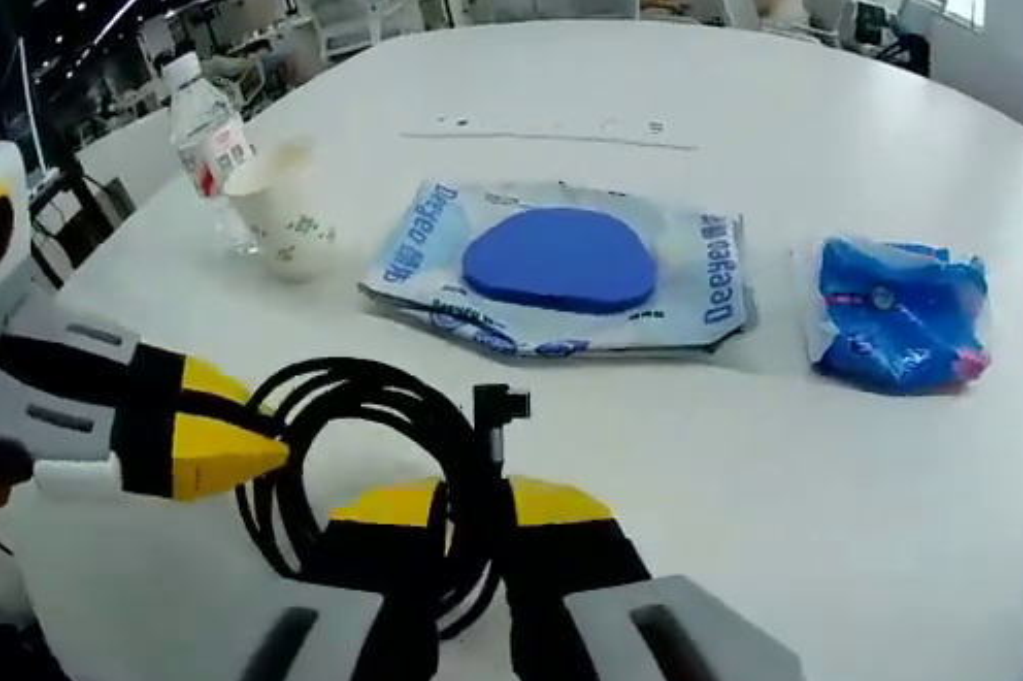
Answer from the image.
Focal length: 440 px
Question: A caption banner slides in from one edge of the photo. From which edge, top or bottom, must it come to cover the small bottle near column 209, row 141 before the blue lid?
Answer: Top

Question: Measuring distance in pixels from the image's bottom edge, which of the blue lid or the small bottle near column 209, row 141 is closer?
Answer: The blue lid

Question: Suppose the small bottle near column 209, row 141 and the blue lid swapped spots. In the image, which side of the blue lid would the small bottle near column 209, row 141 then be on: left or right?
Answer: Right

Question: If a zoomed-in crop is centered on the small bottle near column 209, row 141 and I want it on the blue lid instead, which way do I slide the crop, left or right?
Answer: Right

